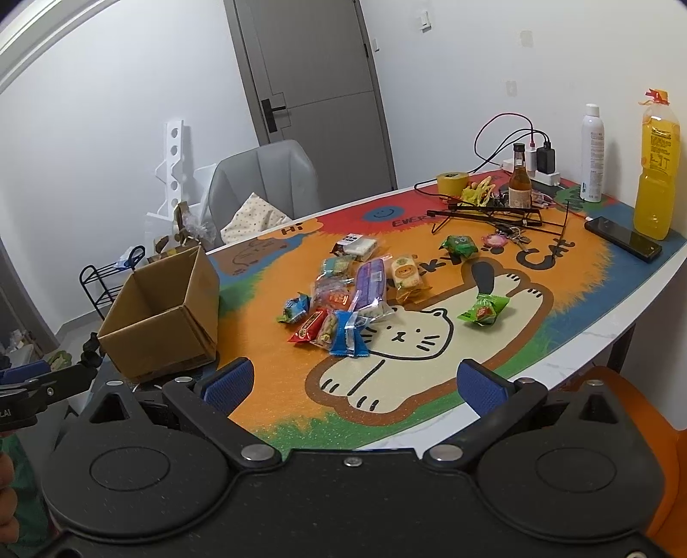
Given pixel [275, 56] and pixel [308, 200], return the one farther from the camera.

Pixel [275, 56].

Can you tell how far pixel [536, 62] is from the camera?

0.66 meters.

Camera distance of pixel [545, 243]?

0.49 meters.

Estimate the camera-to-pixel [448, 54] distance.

1.06 meters.

